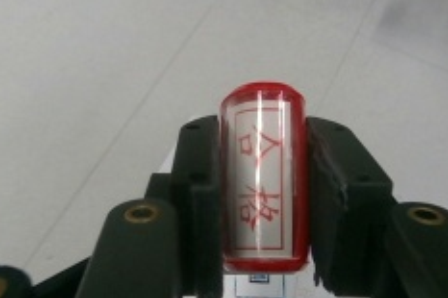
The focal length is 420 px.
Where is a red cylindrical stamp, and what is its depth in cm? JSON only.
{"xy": [262, 116], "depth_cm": 10.3}
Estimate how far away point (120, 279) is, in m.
0.063
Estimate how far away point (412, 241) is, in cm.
7.2
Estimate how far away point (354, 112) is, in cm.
24.3
